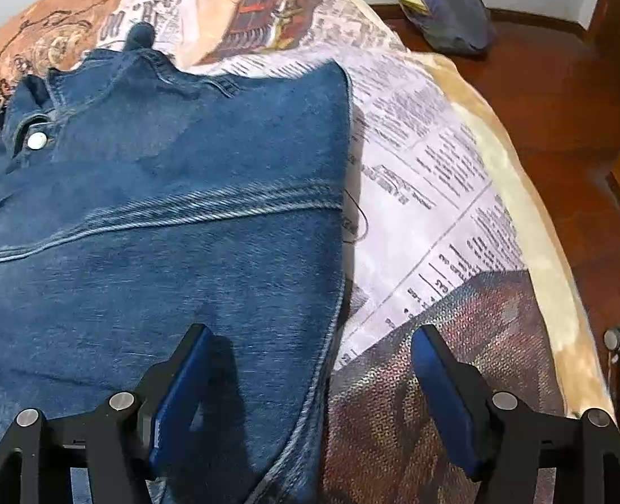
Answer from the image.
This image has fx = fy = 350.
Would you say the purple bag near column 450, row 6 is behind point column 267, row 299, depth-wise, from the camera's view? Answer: Yes
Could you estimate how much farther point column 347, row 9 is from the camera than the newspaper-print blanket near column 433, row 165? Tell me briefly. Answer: Something like 201 mm.
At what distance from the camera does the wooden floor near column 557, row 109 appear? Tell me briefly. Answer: Its depth is about 923 mm.
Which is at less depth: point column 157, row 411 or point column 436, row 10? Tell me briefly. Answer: That's point column 157, row 411.
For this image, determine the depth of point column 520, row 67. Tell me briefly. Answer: That's 1039 mm.
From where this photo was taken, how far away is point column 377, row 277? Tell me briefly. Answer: Looks like 148 mm.
